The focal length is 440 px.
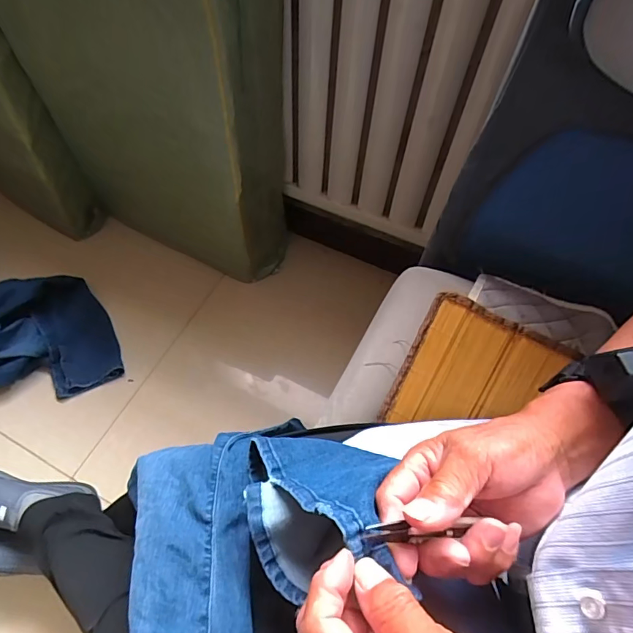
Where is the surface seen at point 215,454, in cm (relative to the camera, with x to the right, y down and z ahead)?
(-11.4, 15.3, 46.6)

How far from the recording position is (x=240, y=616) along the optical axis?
1.165 feet

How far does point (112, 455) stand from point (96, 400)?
153 mm

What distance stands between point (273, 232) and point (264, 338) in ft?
0.896

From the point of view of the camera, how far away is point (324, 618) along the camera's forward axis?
220 mm

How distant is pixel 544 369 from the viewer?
0.548 m

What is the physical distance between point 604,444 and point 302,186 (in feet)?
2.940

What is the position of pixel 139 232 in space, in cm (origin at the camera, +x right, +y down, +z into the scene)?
(-50.5, -23.3, 123.3)

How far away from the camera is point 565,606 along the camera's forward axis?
249 mm

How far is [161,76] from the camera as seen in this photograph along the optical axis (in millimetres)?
737

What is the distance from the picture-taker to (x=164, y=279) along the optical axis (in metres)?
1.194

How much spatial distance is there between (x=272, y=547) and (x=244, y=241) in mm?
779

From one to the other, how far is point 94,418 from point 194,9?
30.75 inches

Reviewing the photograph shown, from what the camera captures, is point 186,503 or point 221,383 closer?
point 186,503

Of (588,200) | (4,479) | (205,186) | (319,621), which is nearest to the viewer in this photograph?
(319,621)

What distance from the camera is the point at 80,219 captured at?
1.173m

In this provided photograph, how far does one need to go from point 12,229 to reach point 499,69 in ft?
4.336

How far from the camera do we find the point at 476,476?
0.282 metres

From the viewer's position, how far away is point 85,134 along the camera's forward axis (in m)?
0.942

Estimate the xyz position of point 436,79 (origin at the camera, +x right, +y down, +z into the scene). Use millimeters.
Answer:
(188, -377, 764)

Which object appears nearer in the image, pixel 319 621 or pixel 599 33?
pixel 319 621

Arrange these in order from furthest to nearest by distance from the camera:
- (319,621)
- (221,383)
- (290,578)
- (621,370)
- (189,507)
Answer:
(221,383) → (189,507) → (290,578) → (621,370) → (319,621)

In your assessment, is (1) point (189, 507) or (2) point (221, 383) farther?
(2) point (221, 383)
